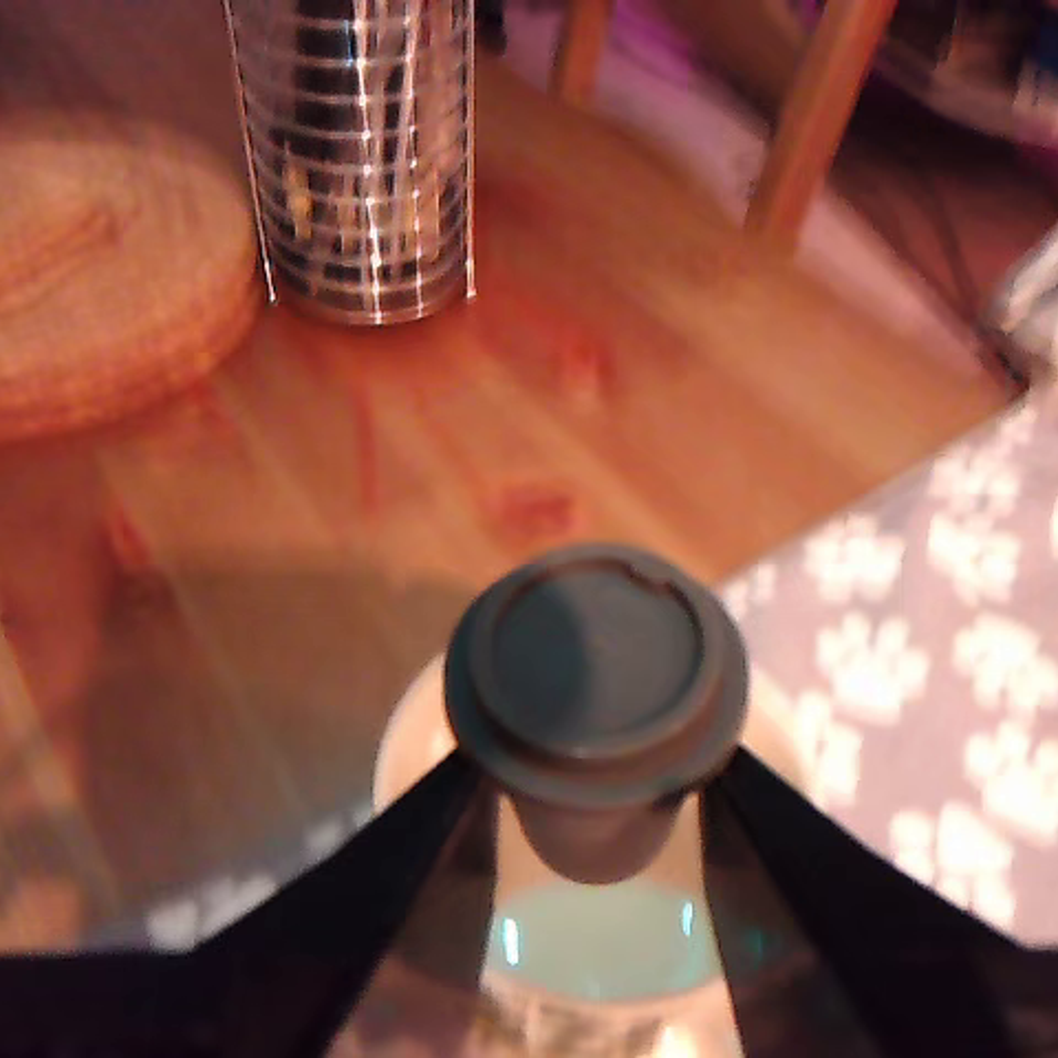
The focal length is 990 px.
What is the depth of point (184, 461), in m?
0.352
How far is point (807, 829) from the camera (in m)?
0.097
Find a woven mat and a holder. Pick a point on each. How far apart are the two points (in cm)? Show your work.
Woven mat: at (42, 274), depth ~ 36.4 cm
Holder: at (353, 155), depth ~ 36.7 cm
Offset across the image ~ 12.1 cm
Depth offset = 36.7 - 36.4 = 0.3 cm
Distance = sqrt(offset across the image**2 + depth offset**2) = sqrt(12.1**2 + 0.3**2) = 12.1 cm
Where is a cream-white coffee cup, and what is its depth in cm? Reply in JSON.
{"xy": [408, 748], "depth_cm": 19.0}
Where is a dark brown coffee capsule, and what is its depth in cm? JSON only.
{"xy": [596, 657], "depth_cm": 11.2}
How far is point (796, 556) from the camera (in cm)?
33.3
